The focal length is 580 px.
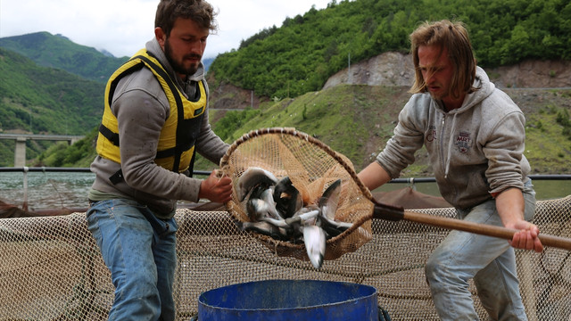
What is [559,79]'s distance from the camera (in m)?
74.4

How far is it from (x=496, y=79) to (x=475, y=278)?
7996 centimetres

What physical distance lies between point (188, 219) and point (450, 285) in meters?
2.20

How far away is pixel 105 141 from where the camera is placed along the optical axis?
3172mm

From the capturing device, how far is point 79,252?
14.5ft

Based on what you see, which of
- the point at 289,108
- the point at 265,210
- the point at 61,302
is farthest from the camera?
the point at 289,108

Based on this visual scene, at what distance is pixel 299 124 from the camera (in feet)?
205

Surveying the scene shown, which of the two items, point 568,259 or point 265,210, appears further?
point 568,259

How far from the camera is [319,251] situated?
2.90 metres

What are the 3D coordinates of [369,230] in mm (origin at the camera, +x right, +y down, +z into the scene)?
(480, 399, 3318)

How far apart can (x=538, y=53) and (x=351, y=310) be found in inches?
3246

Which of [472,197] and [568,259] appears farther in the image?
[568,259]

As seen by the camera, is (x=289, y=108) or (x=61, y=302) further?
(x=289, y=108)

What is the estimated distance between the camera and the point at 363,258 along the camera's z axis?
15.1ft

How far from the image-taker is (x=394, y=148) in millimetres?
3750

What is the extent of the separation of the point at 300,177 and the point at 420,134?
0.84 metres

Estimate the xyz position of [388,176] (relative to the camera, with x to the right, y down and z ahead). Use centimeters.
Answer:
(67, 10, 381)

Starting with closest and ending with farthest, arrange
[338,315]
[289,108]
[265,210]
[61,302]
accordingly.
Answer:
[338,315] → [265,210] → [61,302] → [289,108]

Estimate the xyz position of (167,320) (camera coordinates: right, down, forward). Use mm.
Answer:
(-718, 972, 3537)

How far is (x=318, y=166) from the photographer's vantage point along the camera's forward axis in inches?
138

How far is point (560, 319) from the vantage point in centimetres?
473

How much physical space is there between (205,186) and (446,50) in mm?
1506

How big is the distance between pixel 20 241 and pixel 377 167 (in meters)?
2.79
